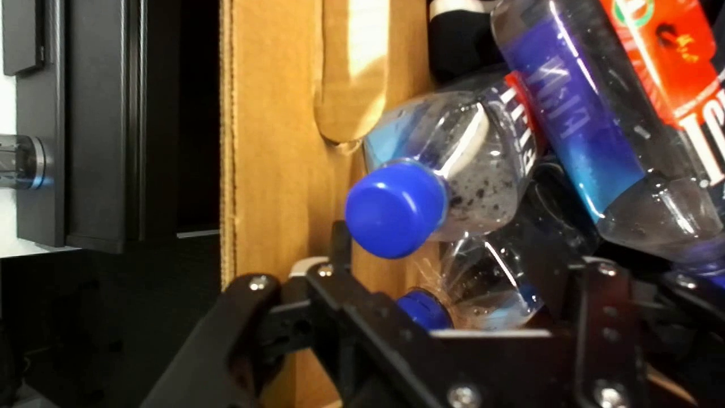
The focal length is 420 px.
- Lit by the same flash from equal distance, which of the blue cap at (396,203) or the bottle at (451,149) would block less of the light?
- the blue cap
- If someone assumed the blue cap at (396,203) was exactly as large as the bottle at (451,149), would they underestimate or overestimate the size of the blue cap at (396,203)?
- overestimate
